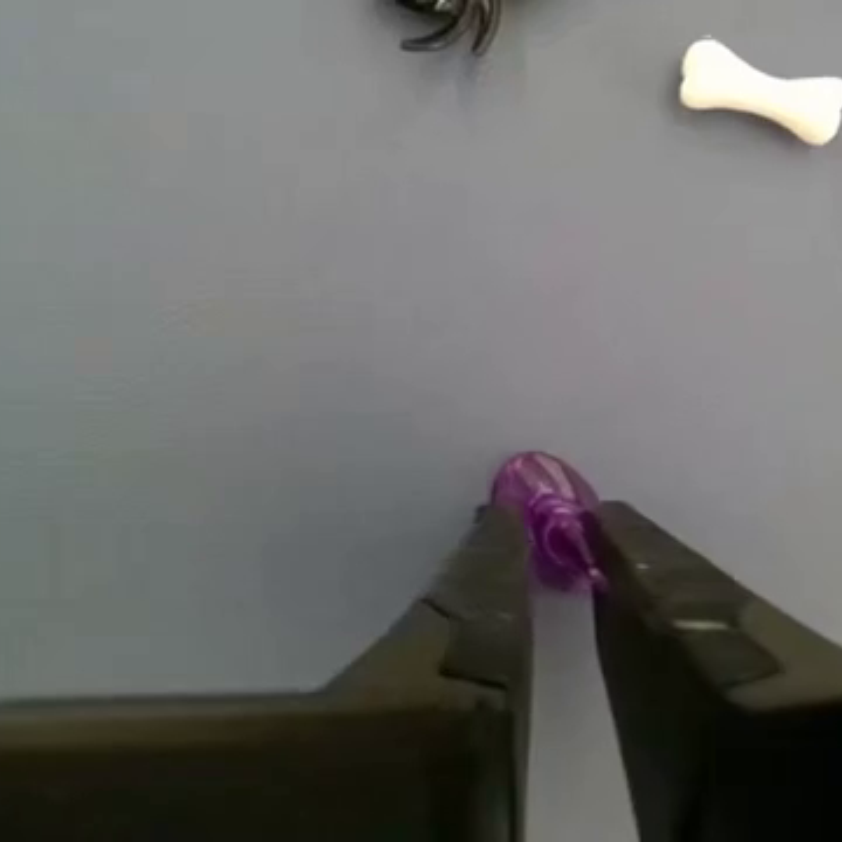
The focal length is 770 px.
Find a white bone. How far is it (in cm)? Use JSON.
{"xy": [801, 104], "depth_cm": 11.1}
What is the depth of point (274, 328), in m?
0.102
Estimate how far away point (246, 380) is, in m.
0.102
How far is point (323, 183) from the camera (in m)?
0.102
